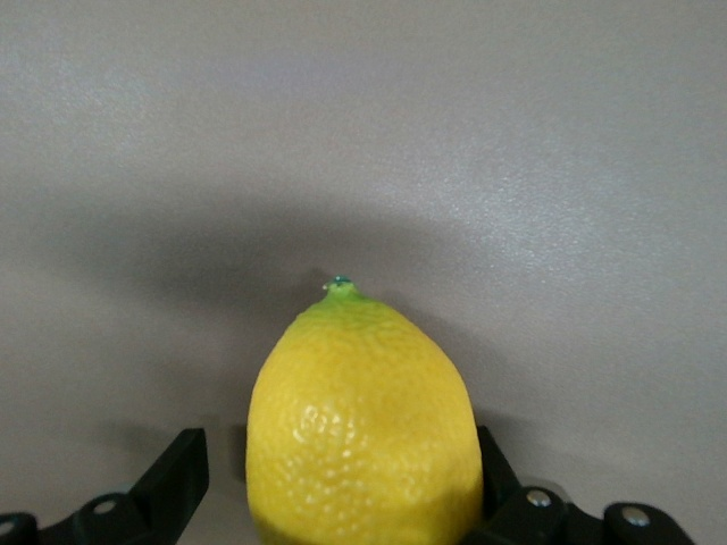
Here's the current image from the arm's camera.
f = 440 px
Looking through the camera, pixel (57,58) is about 0.149 metres away.
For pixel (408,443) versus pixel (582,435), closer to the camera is pixel (408,443).
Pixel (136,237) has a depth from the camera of 0.153 metres.
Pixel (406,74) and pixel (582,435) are 0.136 metres apart.
